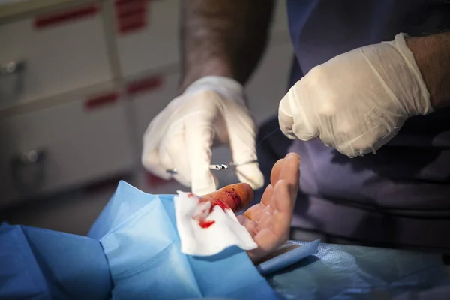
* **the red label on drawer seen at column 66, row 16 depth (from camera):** 151 centimetres
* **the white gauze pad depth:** 78 centimetres
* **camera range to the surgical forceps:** 94 centimetres
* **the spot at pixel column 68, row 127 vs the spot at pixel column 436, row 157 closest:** the spot at pixel column 436, row 157
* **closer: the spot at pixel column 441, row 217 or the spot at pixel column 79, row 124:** the spot at pixel column 441, row 217
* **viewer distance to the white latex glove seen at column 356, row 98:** 83 centimetres
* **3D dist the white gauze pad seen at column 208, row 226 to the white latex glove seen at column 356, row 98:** 20 centimetres
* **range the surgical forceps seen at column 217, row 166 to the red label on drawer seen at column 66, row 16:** 69 centimetres
